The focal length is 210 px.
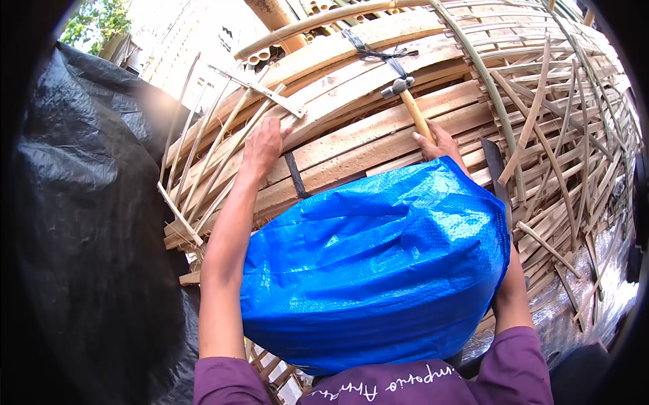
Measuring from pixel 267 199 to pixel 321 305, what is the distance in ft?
1.047

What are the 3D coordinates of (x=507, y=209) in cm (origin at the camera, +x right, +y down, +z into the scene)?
(37.3, 2.3, 32.4)

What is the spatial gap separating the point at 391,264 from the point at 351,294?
62 mm

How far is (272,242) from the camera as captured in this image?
377mm

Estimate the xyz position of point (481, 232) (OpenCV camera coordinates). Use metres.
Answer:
(0.160, 0.036, 0.178)

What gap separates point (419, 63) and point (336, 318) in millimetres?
508

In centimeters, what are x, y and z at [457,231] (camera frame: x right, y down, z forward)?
(13.1, 3.4, 18.7)

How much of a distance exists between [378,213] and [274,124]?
0.285 meters

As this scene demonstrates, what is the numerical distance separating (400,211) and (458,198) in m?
0.077

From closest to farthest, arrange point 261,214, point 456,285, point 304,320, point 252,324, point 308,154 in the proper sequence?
point 456,285 < point 304,320 < point 252,324 < point 308,154 < point 261,214

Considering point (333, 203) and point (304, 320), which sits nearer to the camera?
point (304, 320)

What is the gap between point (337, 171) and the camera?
0.446m

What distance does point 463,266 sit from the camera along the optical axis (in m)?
0.188

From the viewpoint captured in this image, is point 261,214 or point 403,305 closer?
point 403,305

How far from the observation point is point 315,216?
1.095 ft

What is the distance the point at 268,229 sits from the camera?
38.5cm

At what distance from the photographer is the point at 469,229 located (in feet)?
0.604

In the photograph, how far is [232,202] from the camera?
1.087ft

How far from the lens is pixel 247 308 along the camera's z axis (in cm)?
32.0

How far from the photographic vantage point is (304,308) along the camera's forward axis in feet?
0.834

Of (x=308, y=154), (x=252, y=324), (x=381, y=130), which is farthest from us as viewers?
(x=308, y=154)

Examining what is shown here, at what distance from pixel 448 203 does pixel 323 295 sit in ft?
0.627

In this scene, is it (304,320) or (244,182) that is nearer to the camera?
(304,320)
